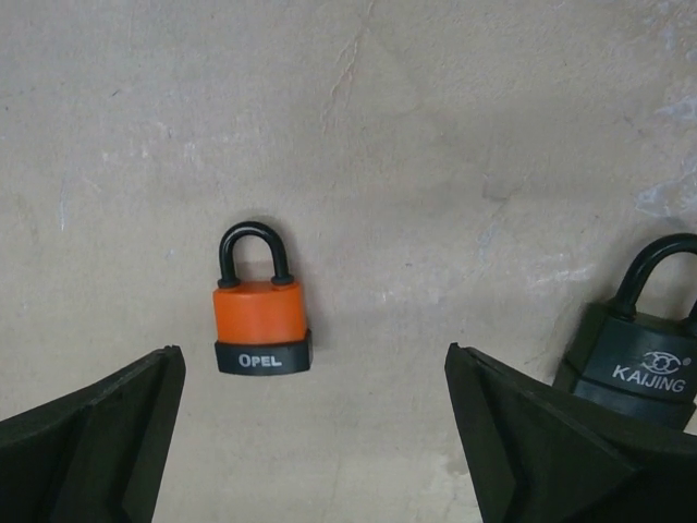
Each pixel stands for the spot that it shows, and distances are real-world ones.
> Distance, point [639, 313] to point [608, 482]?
about 17.5 centimetres
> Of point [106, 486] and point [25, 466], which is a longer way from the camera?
point [106, 486]
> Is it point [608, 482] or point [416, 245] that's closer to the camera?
point [608, 482]
